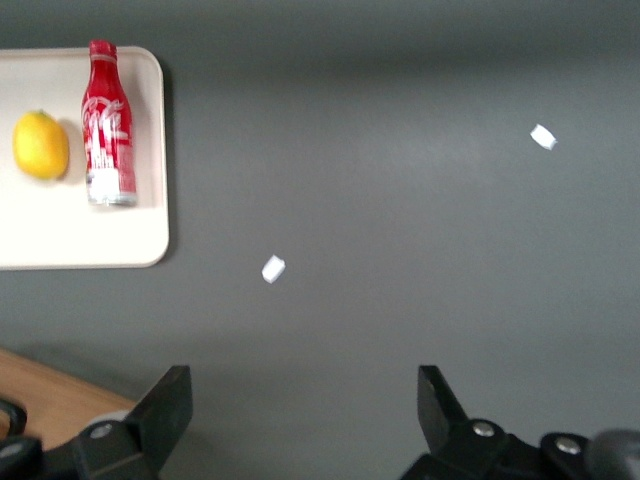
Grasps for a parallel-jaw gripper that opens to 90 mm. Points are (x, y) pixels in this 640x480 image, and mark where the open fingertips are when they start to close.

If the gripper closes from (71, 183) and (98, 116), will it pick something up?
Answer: No

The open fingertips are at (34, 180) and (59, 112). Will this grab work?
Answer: Yes

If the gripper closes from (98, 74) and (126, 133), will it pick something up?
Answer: No

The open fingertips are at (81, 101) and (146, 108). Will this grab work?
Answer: Yes

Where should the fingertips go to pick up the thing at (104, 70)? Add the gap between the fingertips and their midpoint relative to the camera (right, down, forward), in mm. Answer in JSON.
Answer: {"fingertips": [[81, 158], [151, 141]], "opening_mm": 90, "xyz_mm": [-257, -112, 472]}

